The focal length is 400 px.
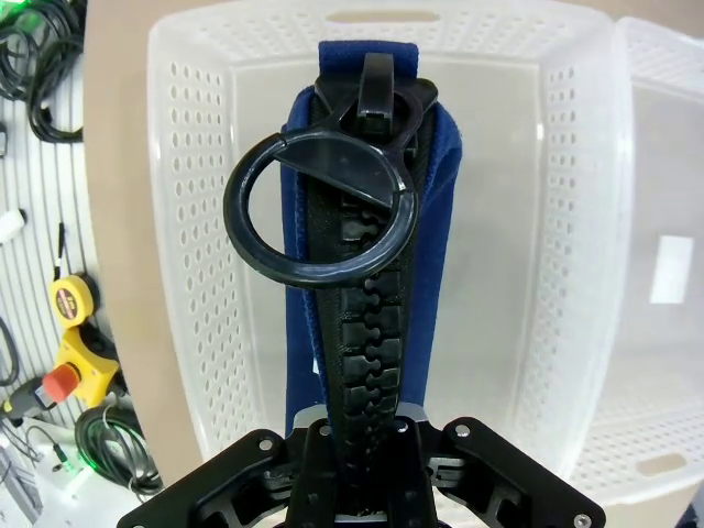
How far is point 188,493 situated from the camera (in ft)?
0.260

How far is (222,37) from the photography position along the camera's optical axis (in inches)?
6.81

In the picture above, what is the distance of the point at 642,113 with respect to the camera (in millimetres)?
199

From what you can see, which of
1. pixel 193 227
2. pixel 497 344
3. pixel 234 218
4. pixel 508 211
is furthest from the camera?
pixel 497 344

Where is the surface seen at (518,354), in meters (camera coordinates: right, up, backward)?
(0.113, -0.056, -0.252)

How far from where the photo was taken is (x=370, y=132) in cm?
8.1

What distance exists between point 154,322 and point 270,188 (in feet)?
0.448

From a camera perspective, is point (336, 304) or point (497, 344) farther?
point (497, 344)

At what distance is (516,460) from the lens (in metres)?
0.088

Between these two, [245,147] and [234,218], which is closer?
[234,218]

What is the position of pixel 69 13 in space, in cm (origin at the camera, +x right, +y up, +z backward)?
(-32.2, 29.4, -30.1)

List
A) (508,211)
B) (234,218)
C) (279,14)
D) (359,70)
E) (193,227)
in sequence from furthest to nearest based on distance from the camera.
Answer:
(508,211) > (193,227) > (279,14) > (359,70) > (234,218)

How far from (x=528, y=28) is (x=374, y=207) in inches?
5.78

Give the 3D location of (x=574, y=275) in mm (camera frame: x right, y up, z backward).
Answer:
(119, -2, -192)

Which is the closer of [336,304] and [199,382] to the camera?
[336,304]

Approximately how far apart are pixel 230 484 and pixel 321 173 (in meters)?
0.076

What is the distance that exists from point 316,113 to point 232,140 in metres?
0.150

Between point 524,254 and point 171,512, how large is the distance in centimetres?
22.9

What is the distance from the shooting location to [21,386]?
0.455 m

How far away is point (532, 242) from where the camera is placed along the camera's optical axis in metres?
0.231

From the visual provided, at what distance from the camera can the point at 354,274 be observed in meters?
0.076

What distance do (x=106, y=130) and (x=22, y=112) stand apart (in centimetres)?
31.0

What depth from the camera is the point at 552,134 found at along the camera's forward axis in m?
0.202
